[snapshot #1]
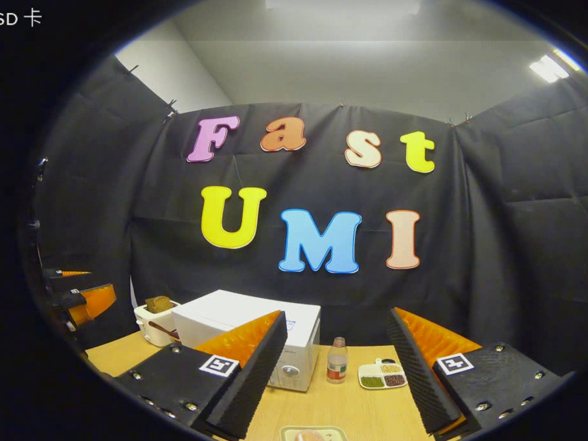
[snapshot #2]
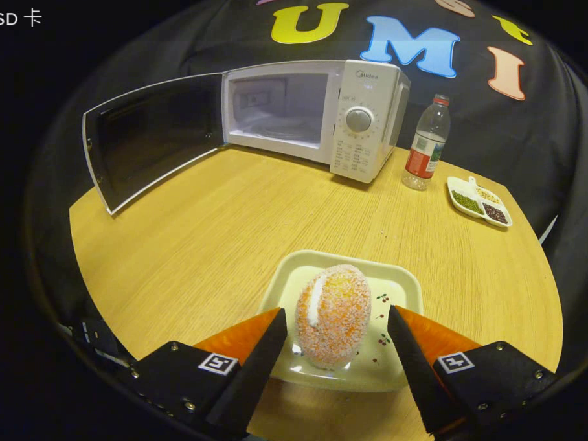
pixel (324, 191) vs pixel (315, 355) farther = pixel (324, 191)
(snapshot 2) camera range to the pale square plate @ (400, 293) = 19.7 centimetres
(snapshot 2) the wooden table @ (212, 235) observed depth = 27.4 centimetres
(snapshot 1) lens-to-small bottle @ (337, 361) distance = 45.4 centimetres
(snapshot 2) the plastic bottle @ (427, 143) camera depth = 29.6 centimetres
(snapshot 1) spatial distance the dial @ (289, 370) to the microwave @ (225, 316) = 24.7 centimetres
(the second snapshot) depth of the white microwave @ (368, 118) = 26.0 centimetres
